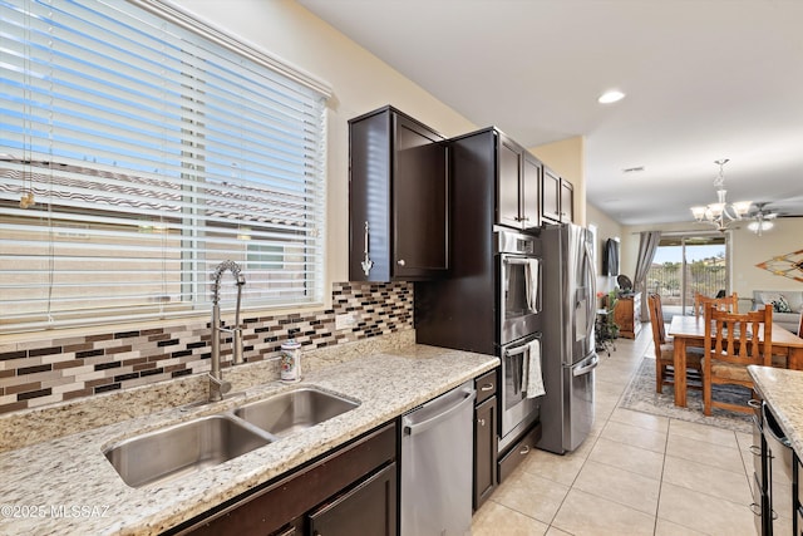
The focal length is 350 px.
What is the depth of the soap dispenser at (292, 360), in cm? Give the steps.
Opposite edges: (290, 338), (290, 382)
Real size ~ 19.7 cm
Size in pixels = 382 - 338 = 44 px
Depth = focal length * real size / size in pixels = 350 * 19.7 / 44 = 156.7 cm
